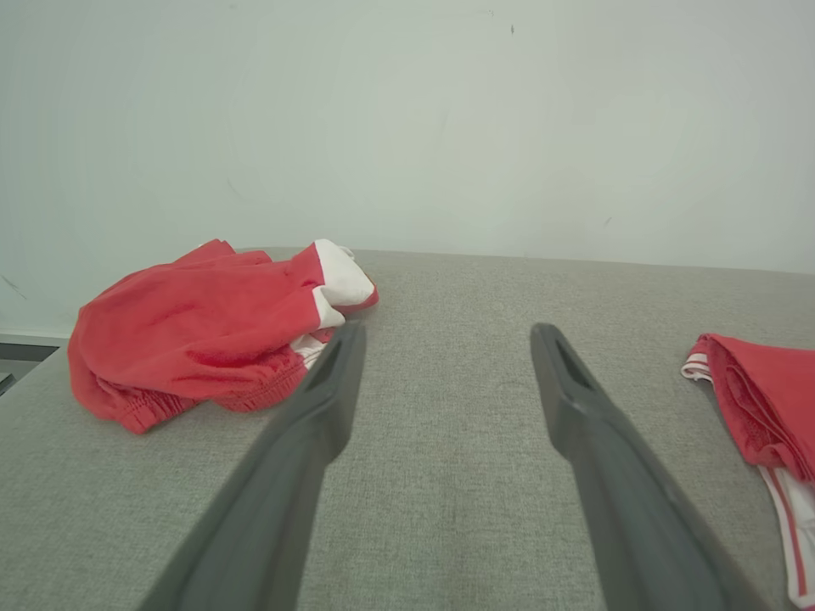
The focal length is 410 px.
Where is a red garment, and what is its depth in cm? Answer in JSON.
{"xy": [181, 357], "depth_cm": 22.1}
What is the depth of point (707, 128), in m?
0.57
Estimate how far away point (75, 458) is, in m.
0.23
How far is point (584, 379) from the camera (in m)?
0.09
